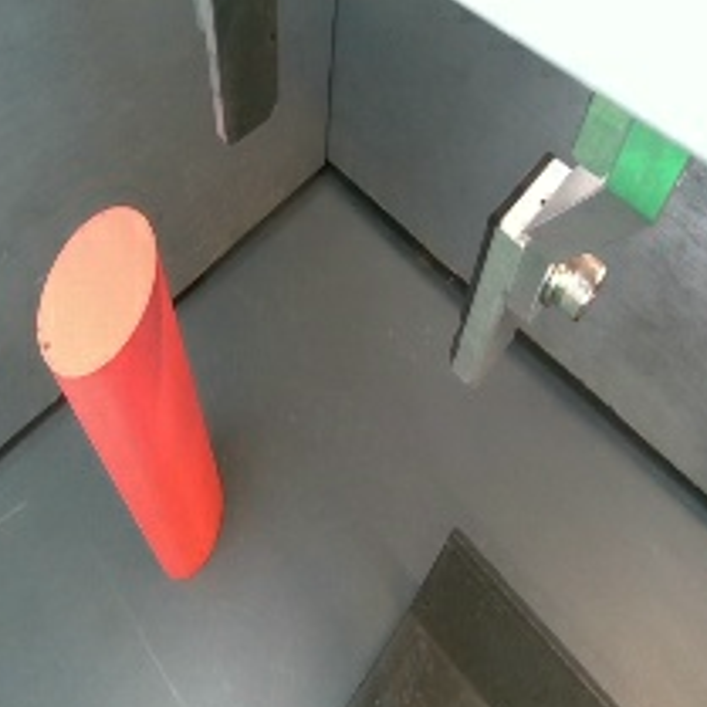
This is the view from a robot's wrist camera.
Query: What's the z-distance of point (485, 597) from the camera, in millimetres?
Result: 249 mm
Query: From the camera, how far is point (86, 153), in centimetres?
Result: 30.4 cm
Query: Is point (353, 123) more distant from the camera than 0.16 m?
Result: yes
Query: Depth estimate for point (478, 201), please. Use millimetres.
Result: 351 mm
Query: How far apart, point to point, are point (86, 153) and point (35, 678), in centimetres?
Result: 21.6 cm
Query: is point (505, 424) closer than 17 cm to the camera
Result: no
